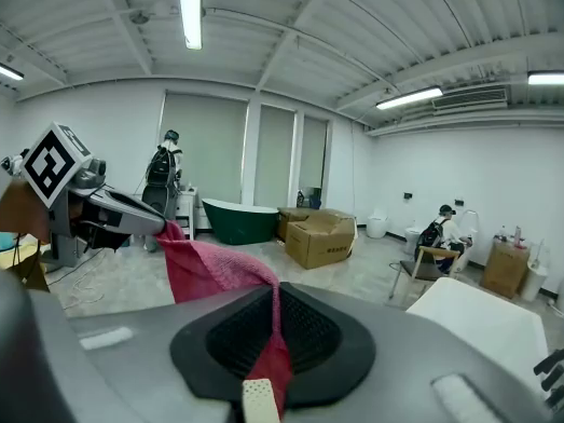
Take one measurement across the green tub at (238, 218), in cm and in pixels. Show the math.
Actual size ~ 111.9 cm
Edges: (209, 220), (275, 229)
Apparent size = sqrt((275 - 209)**2 + (229 - 220)**2) = 67 px
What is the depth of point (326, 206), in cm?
379.0
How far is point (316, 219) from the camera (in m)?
2.442
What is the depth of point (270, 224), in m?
2.773
